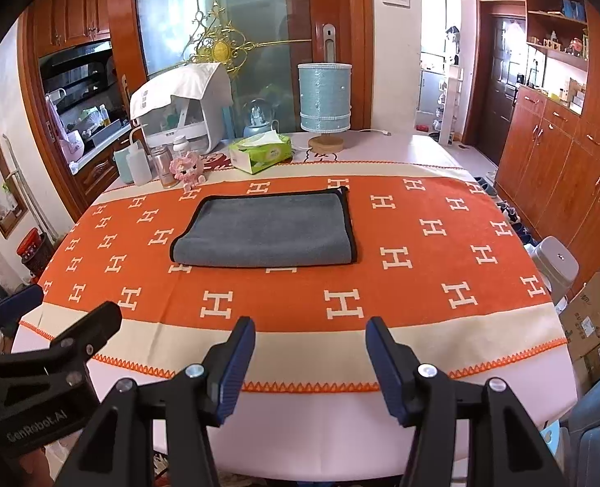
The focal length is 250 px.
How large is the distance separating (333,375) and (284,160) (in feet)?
1.764

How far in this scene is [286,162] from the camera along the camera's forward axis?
0.630 meters

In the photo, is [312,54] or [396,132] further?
[396,132]

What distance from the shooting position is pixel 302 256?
36.5 centimetres

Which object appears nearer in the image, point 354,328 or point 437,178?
point 354,328

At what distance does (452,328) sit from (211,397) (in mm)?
312

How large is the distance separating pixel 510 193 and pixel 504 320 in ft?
6.697

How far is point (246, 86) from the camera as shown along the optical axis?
737 mm

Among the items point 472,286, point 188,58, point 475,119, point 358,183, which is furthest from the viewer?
point 475,119

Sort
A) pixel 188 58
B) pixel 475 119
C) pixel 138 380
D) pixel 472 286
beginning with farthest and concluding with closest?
1. pixel 475 119
2. pixel 188 58
3. pixel 472 286
4. pixel 138 380

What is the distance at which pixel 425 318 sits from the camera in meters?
0.289

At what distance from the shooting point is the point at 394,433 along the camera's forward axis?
19.3cm

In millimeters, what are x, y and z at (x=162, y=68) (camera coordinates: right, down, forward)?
(-506, -647, 651)

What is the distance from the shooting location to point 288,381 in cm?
25.1

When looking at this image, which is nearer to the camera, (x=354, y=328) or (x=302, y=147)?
(x=354, y=328)

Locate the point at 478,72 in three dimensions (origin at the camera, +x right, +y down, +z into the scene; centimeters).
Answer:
(211.4, -212.1, 192.6)

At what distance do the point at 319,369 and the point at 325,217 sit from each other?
253 millimetres

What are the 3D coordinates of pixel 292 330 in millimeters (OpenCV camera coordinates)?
(-9, 107, 298)

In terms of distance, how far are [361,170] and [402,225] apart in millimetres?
211

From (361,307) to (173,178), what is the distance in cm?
56.1

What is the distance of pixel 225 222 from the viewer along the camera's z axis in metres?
0.444

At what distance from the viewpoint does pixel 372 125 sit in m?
0.773

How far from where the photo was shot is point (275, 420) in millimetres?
218
